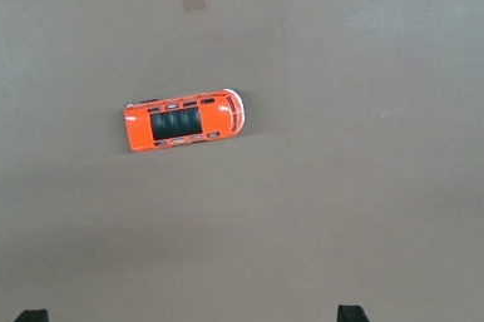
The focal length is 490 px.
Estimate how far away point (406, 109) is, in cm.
53.5
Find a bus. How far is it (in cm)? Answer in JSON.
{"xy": [183, 122], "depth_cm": 48.9}
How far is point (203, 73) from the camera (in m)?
0.533
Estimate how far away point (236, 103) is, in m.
0.504
